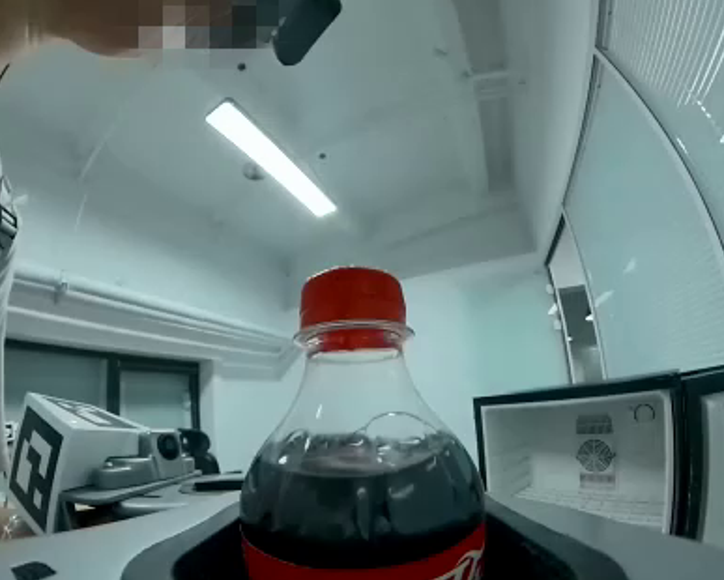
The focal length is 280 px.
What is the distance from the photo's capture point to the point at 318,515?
2.13 inches

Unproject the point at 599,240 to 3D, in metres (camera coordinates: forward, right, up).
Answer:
(1.263, 1.249, 0.321)

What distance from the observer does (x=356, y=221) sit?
3344mm

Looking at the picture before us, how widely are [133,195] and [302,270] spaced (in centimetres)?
212.1

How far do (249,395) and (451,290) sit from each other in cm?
244.3

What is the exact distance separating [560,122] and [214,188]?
2.78 meters

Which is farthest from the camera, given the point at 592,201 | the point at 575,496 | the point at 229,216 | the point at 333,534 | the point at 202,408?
the point at 229,216

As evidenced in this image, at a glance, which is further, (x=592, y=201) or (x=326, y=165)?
(x=326, y=165)

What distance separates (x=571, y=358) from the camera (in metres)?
2.08

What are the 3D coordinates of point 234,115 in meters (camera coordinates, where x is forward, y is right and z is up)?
(1.440, -0.691, 0.990)

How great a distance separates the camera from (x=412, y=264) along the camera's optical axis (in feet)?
10.32

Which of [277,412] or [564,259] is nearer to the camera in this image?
[564,259]

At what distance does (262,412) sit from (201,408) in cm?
71.7

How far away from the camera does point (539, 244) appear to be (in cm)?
242.3

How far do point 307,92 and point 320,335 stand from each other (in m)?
2.45

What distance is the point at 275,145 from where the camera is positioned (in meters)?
1.64

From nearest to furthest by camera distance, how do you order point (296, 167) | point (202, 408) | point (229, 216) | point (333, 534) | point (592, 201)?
1. point (333, 534)
2. point (592, 201)
3. point (296, 167)
4. point (202, 408)
5. point (229, 216)

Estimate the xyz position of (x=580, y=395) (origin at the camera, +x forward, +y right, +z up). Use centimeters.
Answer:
(39.3, 38.5, -16.8)

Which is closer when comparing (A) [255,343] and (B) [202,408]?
(B) [202,408]

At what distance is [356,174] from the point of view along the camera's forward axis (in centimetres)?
281.8

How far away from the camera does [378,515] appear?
5.4cm

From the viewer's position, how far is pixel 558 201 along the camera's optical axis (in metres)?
1.71

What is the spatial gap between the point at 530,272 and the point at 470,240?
711 mm
